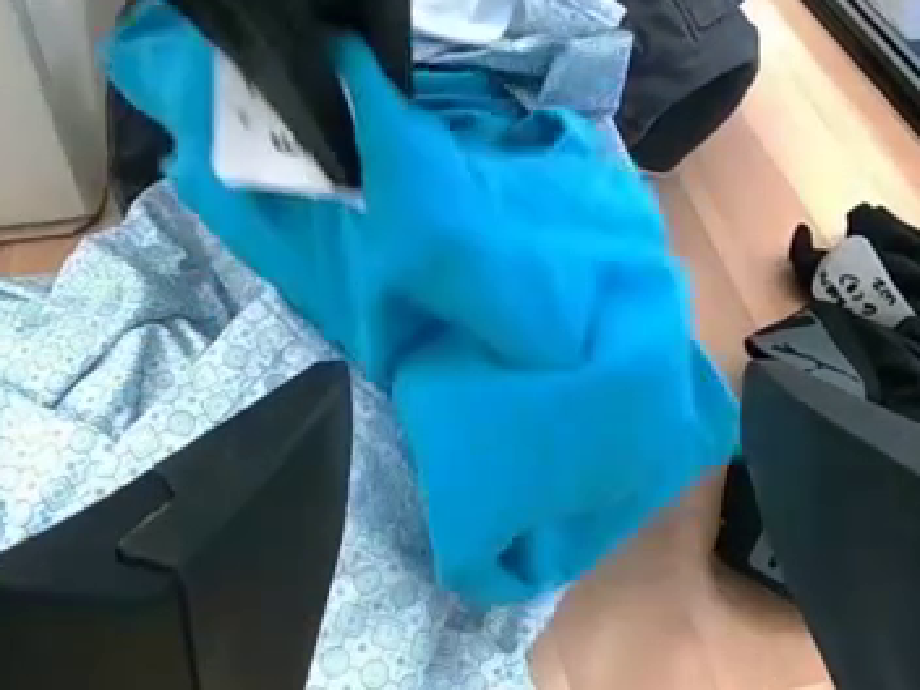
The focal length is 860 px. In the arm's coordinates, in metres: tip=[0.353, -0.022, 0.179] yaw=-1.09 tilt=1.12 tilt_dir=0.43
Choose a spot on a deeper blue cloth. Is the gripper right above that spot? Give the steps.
Deeper blue cloth: pixel (490, 288)
Going straight down, the gripper lands: below the image
Gap right in the image ≈ -0.001 m
Gap up in the image ≈ 0.060 m
Image right, in the arm's axes = (cos(yaw), sin(yaw)) = (cos(-1.09), sin(-1.09)) = (0.462, -0.887)
Image up, in the arm's axes = (-sin(yaw), cos(yaw)) = (0.887, 0.462)
Move = gap right * image right + gap up * image up = -0.001 * (0.462, -0.887) + 0.060 * (0.887, 0.462) = (0.053, 0.029) m
New position = tip + move = (0.353, -0.022) + (0.053, 0.029) = (0.406, 0.007) m
Distance to move = sqrt(0.053^2 + 0.029^2) = 0.060 m
Lined up (within 0.02 m)? 0.060 >= 0.02, so no
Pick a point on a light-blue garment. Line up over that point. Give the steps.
Light-blue garment: pixel (14, 393)
Going straight down, the gripper lands: below the image
Gap right in the image ≈ -0.131 m
Gap up in the image ≈ 0.083 m
Image right, in the arm's axes = (cos(yaw), sin(yaw)) = (cos(-1.09), sin(-1.09)) = (0.462, -0.887)
Image up, in the arm's axes = (-sin(yaw), cos(yaw)) = (0.887, 0.462)
Move = gap right * image right + gap up * image up = -0.131 * (0.462, -0.887) + 0.083 * (0.887, 0.462) = (0.013, 0.155) m
New position = tip + move = (0.353, -0.022) + (0.013, 0.155) = (0.366, 0.133) m
Distance to move = sqrt(0.013^2 + 0.155^2) = 0.156 m
Lined up before the move (within 0.02 m)? 0.156 >= 0.02, so no
